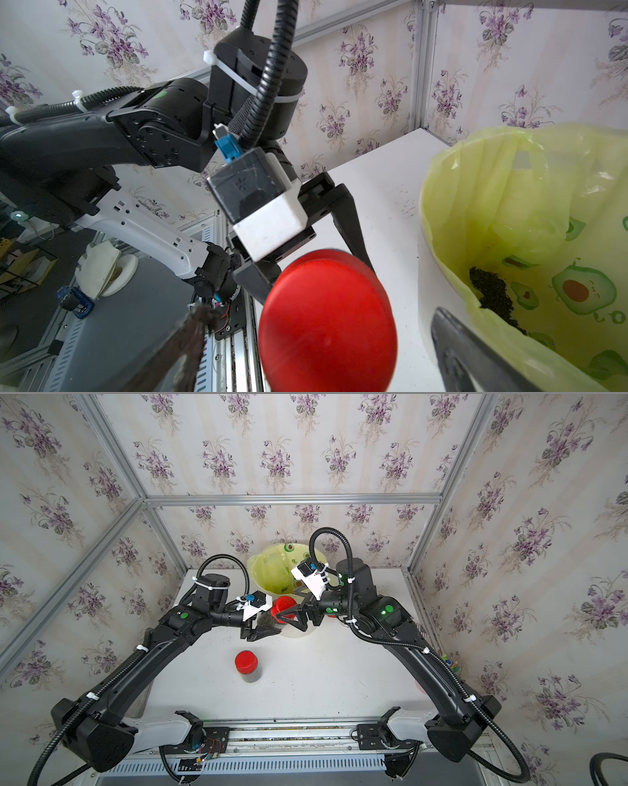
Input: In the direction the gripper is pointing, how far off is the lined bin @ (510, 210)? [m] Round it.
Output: 0.21 m
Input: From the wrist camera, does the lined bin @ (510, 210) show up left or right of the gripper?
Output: right
